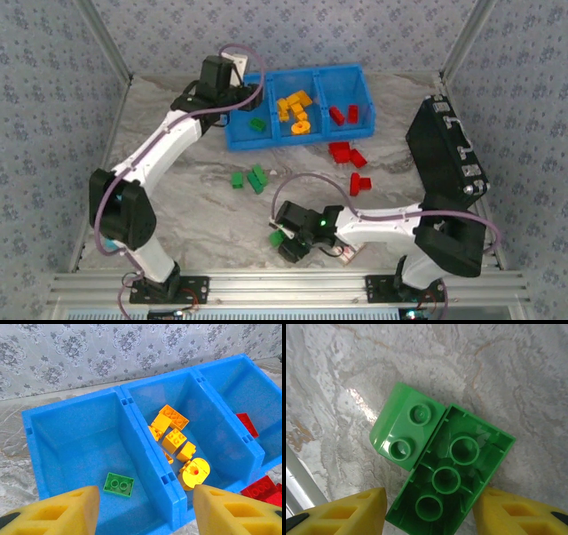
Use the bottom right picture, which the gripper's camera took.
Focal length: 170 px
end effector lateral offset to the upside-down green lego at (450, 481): 0.011 m to the right
